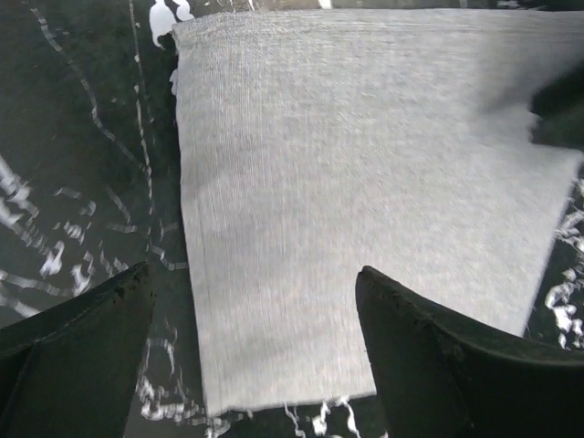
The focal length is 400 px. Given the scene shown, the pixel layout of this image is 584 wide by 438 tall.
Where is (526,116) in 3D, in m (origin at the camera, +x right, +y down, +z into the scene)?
(0.142, -0.062, 0.250)

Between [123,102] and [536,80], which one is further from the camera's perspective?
[536,80]

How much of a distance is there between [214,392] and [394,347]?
0.219m

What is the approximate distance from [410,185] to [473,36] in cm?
8.8

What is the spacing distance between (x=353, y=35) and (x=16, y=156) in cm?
18.8

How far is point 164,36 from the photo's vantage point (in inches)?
7.51

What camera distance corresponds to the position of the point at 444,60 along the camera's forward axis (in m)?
0.225

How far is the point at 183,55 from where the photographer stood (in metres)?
0.194

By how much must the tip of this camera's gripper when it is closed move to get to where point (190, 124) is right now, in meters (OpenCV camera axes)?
(-0.040, -0.069, 0.058)

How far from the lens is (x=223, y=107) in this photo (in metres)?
0.207

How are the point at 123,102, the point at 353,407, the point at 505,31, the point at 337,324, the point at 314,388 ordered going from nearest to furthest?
1. the point at 123,102
2. the point at 505,31
3. the point at 337,324
4. the point at 314,388
5. the point at 353,407

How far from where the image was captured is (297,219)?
244 mm

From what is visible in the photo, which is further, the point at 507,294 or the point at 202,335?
the point at 507,294

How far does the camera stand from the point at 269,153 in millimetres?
224

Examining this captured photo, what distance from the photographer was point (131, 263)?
23.5cm

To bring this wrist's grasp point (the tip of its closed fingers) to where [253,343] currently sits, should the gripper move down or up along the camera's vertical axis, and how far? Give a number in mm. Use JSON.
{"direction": "down", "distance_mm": 69}

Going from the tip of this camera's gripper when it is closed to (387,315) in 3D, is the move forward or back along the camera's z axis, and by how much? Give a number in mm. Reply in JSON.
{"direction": "back", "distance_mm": 36}

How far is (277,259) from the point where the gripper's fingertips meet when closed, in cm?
10.5

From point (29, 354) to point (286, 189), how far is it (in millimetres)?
180

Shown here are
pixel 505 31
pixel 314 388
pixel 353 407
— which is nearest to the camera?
pixel 505 31

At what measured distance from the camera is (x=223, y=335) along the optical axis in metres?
0.266

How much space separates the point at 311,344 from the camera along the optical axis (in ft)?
0.956

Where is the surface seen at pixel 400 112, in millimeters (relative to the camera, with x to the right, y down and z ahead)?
(61, -61, 231)

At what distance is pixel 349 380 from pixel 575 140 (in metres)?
0.221

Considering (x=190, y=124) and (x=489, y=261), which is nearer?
(x=190, y=124)

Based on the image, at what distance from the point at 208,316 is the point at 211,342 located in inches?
0.91

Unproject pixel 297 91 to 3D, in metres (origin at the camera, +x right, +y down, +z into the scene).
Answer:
(0.003, -0.068, 0.213)
